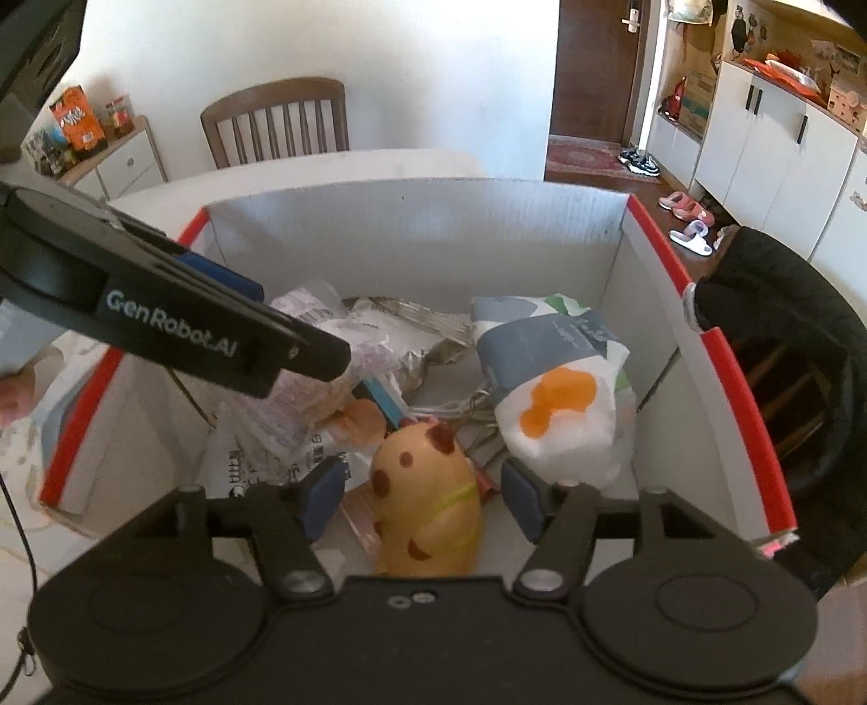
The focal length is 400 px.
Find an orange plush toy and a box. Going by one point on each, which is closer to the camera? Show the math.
Orange plush toy: at (422, 478), depth ≈ 14.4 cm
Box: at (438, 243), depth ≈ 24.7 cm
Depths: 14.4 < 24.7
Closer: orange plush toy
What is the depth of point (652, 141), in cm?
215.6
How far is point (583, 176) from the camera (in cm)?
206.8
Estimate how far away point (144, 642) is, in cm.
3.5
